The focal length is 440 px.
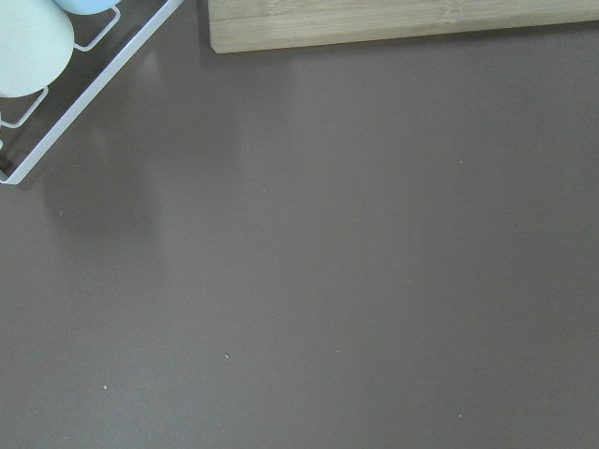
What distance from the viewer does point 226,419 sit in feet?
1.206

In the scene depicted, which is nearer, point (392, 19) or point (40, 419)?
point (392, 19)

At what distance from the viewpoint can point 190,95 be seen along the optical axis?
1.183 ft

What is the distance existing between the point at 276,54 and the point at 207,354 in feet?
0.838

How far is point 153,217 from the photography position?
36.6 centimetres

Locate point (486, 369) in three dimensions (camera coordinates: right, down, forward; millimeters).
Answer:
(150, 115, 351)

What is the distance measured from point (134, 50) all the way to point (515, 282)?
36.3 cm

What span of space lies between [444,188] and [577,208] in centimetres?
10.5

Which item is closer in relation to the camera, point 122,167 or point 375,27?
point 375,27

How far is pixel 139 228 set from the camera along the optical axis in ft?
1.205

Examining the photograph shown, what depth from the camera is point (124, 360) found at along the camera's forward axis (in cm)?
37.2

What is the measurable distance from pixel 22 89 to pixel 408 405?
0.364 m

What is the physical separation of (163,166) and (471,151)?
251mm

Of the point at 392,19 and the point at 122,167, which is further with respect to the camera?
the point at 122,167

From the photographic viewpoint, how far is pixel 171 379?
0.370 m

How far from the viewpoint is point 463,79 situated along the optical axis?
1.131 feet

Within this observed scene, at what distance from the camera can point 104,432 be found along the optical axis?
37.6cm

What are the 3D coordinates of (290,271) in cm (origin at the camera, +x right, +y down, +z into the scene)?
(-0.8, 3.7, 35.9)

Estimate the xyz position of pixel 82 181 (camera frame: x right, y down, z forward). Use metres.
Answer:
(-0.184, -0.038, 0.370)

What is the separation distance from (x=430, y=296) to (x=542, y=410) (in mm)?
128

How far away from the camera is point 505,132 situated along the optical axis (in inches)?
13.54
